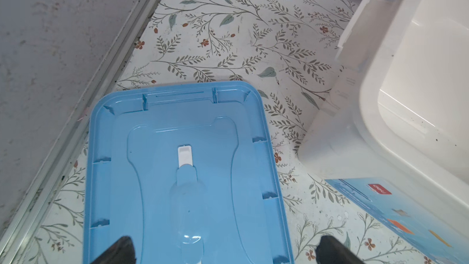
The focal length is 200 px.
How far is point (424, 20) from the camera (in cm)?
23.8
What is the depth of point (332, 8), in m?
0.381
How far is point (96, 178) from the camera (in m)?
0.261
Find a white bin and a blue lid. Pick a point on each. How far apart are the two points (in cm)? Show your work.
White bin: at (416, 137), depth ≈ 31.5 cm
Blue lid: at (184, 189), depth ≈ 26.4 cm
Offset across the image ≈ 36.7 cm
Depth offset = 31.5 - 26.4 = 5.1 cm
Total distance = sqrt(offset across the image^2 + depth offset^2) = sqrt(36.7^2 + 5.1^2) = 37.1 cm
